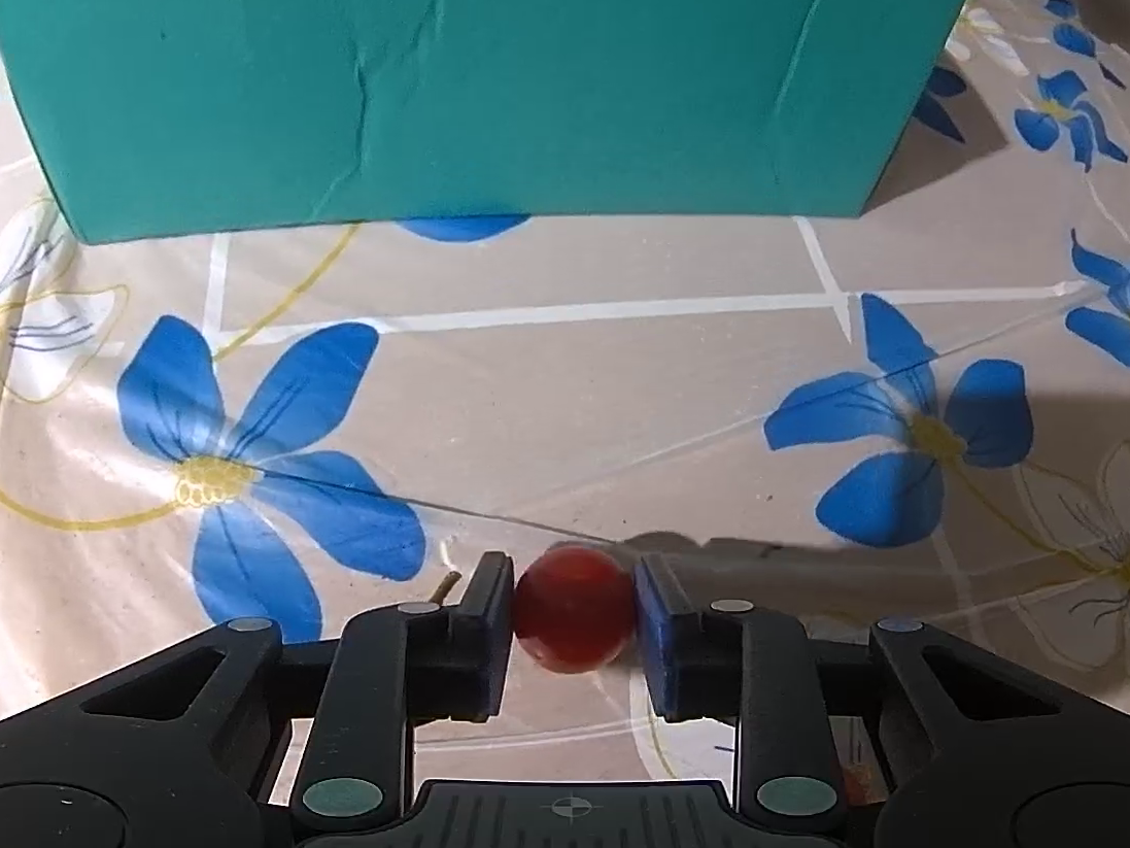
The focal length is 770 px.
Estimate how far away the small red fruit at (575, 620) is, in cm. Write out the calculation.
Real size ~ 2.5 cm
Endpoints: (575, 544), (575, 673)
Size in the image = 673 - 544 = 129 px
Distance = focal length * real size / size in the image = 770 * 2.5 / 129 = 14.9 cm
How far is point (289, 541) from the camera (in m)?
0.180
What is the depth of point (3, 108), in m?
0.258
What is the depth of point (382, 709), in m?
0.075
